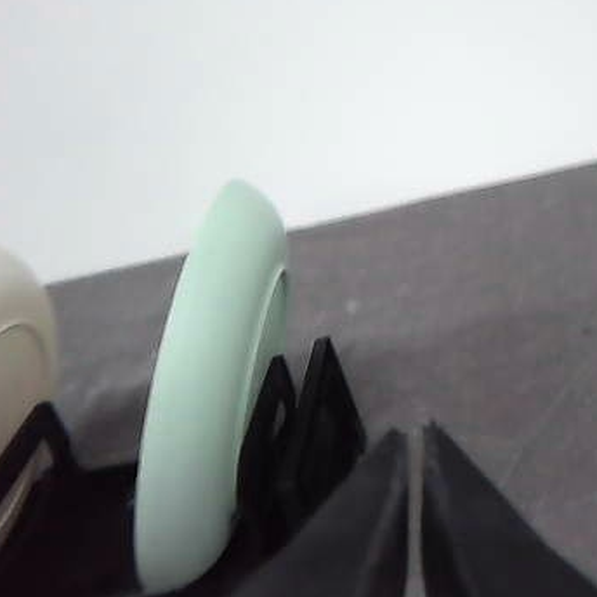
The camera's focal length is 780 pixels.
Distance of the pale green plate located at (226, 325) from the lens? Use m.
0.309 m
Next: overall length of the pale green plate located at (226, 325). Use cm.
17.6 cm
